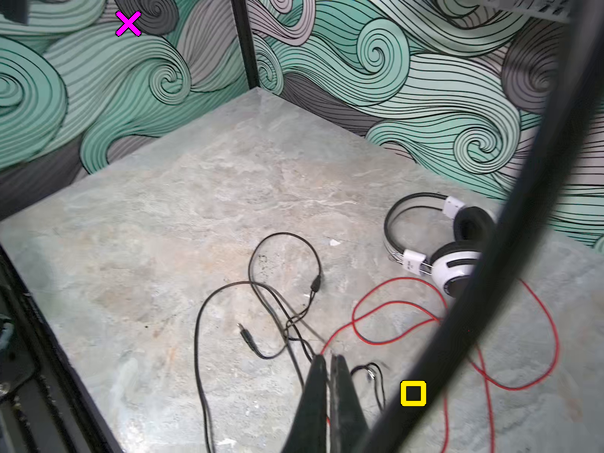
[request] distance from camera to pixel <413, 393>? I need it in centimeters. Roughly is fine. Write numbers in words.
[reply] Six centimetres.
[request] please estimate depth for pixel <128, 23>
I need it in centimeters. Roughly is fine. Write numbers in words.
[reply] Sixty-one centimetres.
